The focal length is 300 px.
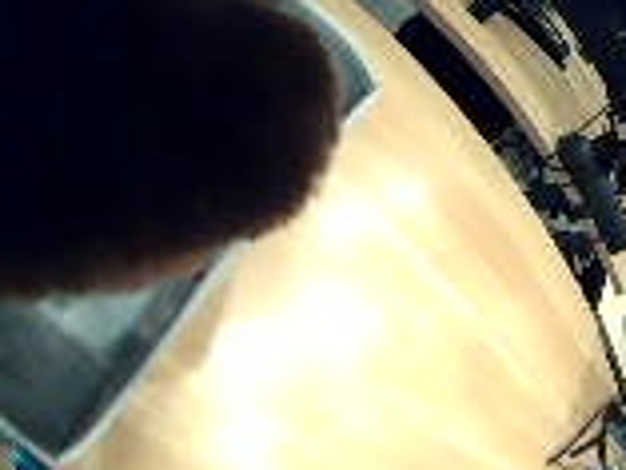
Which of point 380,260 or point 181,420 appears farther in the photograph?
point 380,260

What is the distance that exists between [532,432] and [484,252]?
388 millimetres

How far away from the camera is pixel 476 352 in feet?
1.29

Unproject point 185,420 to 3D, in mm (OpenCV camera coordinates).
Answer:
(-137, 190, 270)

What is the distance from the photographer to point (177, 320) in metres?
0.15

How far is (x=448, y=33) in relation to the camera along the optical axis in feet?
1.33

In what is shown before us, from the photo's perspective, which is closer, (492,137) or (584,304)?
(584,304)

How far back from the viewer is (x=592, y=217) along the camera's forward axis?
17.71 inches

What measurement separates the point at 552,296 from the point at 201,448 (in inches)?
24.99

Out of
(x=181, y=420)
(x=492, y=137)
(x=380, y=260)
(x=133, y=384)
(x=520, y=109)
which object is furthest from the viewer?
(x=492, y=137)

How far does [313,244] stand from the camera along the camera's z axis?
340 millimetres

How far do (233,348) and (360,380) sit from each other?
15.4 cm

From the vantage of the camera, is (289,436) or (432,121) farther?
(432,121)

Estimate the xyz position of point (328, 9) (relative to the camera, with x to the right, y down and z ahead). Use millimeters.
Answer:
(17, -350, 399)

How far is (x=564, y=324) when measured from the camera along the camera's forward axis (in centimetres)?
48.0

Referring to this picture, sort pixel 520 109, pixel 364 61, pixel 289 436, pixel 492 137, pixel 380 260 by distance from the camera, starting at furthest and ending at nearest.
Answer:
1. pixel 492 137
2. pixel 520 109
3. pixel 380 260
4. pixel 289 436
5. pixel 364 61

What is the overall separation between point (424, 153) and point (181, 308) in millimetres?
383

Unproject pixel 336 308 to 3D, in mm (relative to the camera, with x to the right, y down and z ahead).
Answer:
(26, 85, 337)

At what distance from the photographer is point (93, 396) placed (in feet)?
0.65

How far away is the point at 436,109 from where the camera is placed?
434 millimetres

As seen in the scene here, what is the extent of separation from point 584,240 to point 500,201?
859mm

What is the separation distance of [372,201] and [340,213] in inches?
1.89

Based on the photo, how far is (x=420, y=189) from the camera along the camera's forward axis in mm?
400
